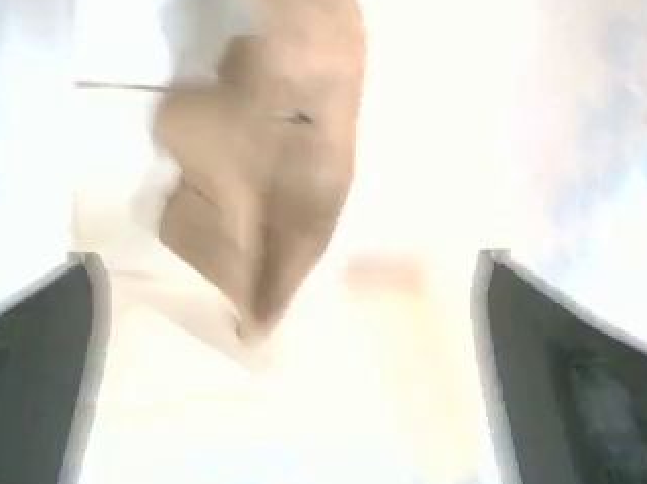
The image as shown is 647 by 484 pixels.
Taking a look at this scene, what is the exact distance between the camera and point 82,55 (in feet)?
0.931

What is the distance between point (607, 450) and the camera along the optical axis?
8.8 centimetres

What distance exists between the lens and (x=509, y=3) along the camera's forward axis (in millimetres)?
298

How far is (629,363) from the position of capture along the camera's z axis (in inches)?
3.81

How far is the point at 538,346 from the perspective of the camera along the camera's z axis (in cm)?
11.3

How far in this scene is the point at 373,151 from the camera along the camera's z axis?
33.0cm

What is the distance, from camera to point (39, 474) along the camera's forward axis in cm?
12.1
